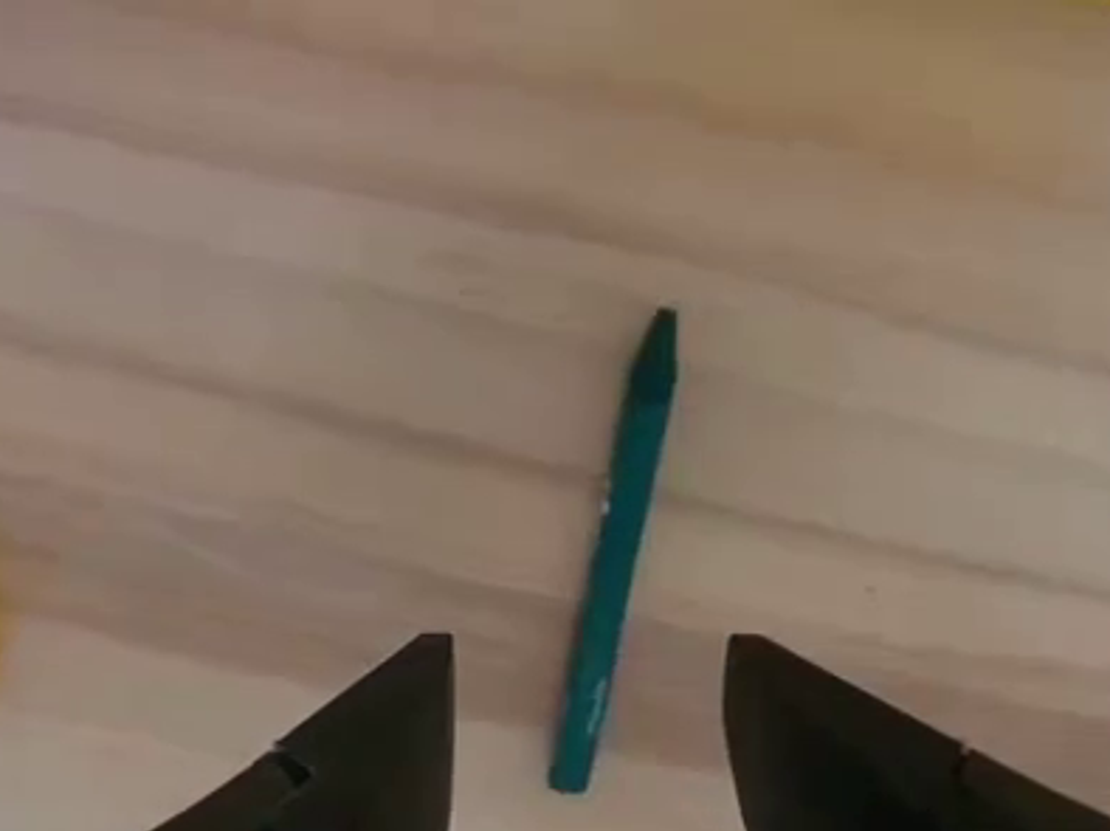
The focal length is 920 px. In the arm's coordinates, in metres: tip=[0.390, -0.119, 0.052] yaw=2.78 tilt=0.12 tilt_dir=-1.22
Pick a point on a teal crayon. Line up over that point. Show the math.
Teal crayon: at (643, 423)
Spot straight below the gripper: (596, 537)
Error right in the image ≈ 0.007 m
Error up in the image ≈ 0.020 m
Image right, in the arm's axes = (cos(yaw), sin(yaw)) = (cos(2.78), sin(2.78)) = (-0.935, 0.354)
Image up, in the arm's axes = (-sin(yaw), cos(yaw)) = (-0.354, -0.935)
Move = error right × image right + error up × image up = 0.007 × (-0.935, 0.354) + 0.020 × (-0.354, -0.935) = (-0.014, -0.016) m
Goal = tip + move = (0.390, -0.119) + (-0.014, -0.016) = (0.376, -0.135) m
Length of the move = √((-0.014)² + (-0.016)²) = 0.021 m
Lined up already (within 0.02 m)? 0.021 ≥ 0.02, so no
